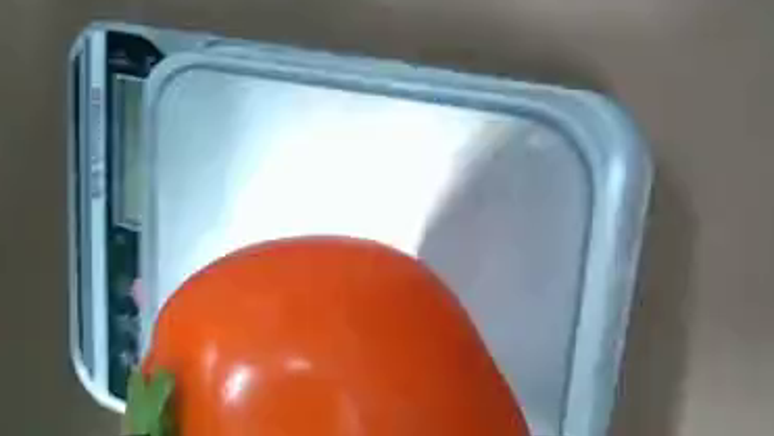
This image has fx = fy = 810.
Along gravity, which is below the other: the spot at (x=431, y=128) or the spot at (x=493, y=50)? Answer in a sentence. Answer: The spot at (x=493, y=50) is lower.
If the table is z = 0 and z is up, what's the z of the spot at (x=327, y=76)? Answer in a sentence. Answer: It's 0.039 m up.
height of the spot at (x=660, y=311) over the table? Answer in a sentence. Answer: It's 0.000 m up.
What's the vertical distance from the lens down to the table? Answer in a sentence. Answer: It's 0.219 m up.
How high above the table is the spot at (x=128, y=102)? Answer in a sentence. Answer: It's 0.027 m up.
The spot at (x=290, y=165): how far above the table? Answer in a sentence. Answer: It's 0.039 m up.
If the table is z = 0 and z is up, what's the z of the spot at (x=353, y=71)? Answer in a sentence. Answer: Its height is 0.036 m.
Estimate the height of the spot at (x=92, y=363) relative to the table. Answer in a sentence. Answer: Its height is 0.024 m.
